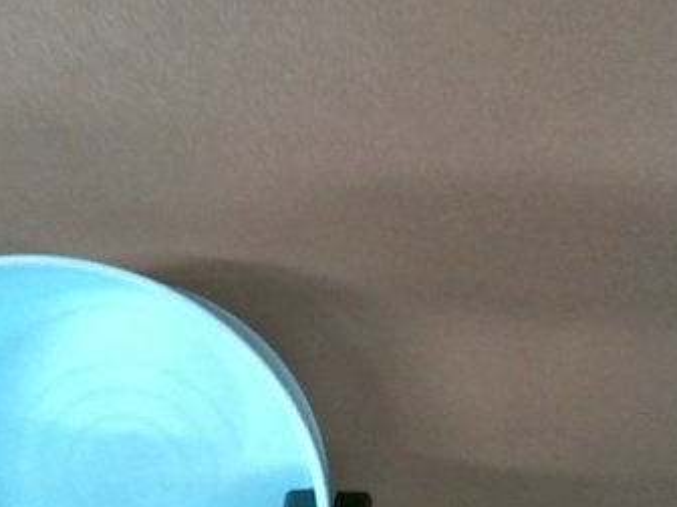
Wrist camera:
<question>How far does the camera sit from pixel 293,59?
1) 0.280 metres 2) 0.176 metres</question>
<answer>2</answer>
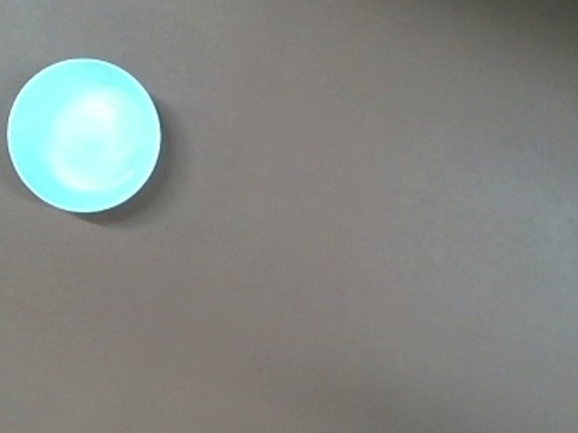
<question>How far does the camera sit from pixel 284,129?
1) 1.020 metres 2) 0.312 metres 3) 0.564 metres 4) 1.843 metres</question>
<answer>3</answer>
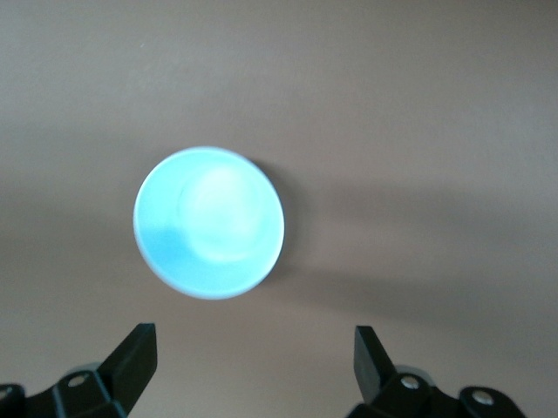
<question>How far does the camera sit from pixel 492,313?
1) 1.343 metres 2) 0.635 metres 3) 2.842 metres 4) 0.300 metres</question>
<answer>4</answer>
